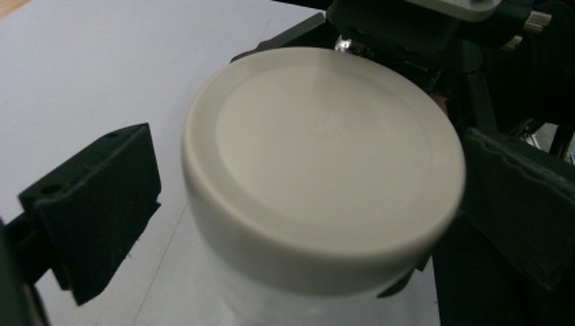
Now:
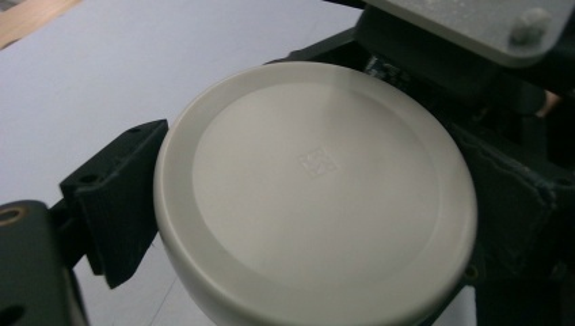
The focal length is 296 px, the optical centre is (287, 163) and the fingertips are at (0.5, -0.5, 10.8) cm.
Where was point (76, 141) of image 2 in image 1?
[34, 151]
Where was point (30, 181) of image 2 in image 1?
out of view
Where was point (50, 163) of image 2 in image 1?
[7, 175]
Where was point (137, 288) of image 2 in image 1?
[118, 286]
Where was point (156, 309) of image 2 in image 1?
[140, 303]
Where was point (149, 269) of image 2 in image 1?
[128, 267]
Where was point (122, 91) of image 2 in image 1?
[79, 98]
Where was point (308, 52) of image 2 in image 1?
[277, 41]
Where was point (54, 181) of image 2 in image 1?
[13, 193]
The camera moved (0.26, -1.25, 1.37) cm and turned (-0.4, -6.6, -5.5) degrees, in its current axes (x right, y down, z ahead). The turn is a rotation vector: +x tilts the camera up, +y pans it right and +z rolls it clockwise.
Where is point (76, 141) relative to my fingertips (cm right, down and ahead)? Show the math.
In image 1: (34, 151)
Lens distortion: small
With the camera's turn undone = (34, 151) rotated by (0.4, 6.6, 5.5) degrees = (90, 129)
Shift in x = 90 − 76 = 14 px
Pixels from centre = 90 − 287 = -197 px
Depth = (focal length × move right − pixels from centre × move ahead) / shift = (296 × 0.26 − (-197) × 1.37) / 14 = (76.96 − (-269.89)) / 14 = 346.85 / 14 = 24.8 cm
Right of the camera ≈ -17.9 cm
Down from the camera ≈ -1.8 cm
From the fingertips = (right, down, depth) − fingertips = (-17.9, -1.8, 24.8) − (0.5, -0.5, 10.8) = (-18.4, -1.3, 14.0) cm
Between the fingers? no
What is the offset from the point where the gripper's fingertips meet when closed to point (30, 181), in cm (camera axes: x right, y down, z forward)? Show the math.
In image 1: out of view, so can't triangulate
Depth ≈ 23.2 cm
Right of the camera ≈ -20.4 cm
Down from the camera ≈ 1.4 cm
From the fingertips = (right, down, depth) − fingertips = (-20.4, 1.4, 23.2) − (0.5, -0.5, 10.8) = (-20.9, 1.9, 12.4) cm
Between the fingers? no
